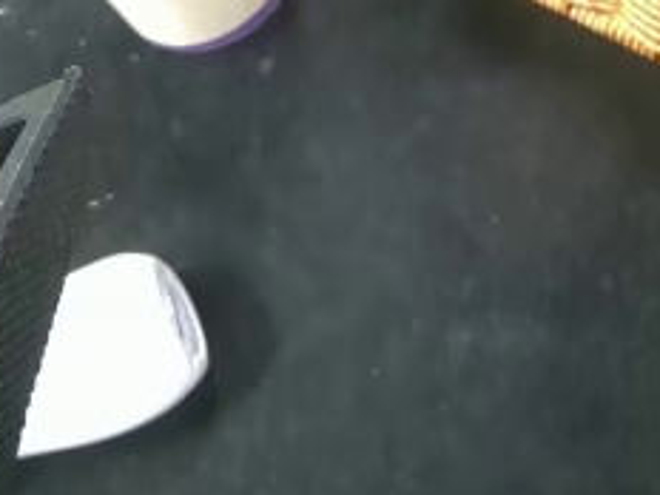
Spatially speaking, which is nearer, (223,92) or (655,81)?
(655,81)

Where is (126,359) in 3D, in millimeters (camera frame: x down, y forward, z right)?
(30, 260, -56)

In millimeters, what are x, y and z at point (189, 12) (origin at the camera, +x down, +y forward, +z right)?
(-77, 299, -46)

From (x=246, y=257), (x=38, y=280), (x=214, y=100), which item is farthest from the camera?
(x=214, y=100)

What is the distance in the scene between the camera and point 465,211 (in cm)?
27.5

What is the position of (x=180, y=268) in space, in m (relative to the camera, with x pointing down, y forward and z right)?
(0.006, 0.295, -0.047)

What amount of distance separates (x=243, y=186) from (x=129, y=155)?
0.045 metres

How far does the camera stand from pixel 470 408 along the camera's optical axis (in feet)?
0.837

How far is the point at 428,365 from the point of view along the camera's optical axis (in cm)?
26.3

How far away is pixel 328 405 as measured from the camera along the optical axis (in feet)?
0.875

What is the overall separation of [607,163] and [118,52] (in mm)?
177

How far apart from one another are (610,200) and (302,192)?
0.307 ft

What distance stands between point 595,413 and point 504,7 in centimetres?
13.2

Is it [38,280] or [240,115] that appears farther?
[240,115]

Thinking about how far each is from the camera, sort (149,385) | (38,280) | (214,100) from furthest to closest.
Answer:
(214,100), (149,385), (38,280)

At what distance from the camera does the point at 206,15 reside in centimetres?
30.2

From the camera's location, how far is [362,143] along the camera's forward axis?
11.51 inches

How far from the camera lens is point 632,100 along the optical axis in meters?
0.272

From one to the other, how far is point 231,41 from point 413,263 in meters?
0.104

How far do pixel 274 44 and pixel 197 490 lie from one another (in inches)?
5.77

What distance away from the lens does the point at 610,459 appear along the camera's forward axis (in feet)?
0.790

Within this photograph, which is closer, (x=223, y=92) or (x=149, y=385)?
(x=149, y=385)

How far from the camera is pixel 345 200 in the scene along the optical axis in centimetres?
28.7
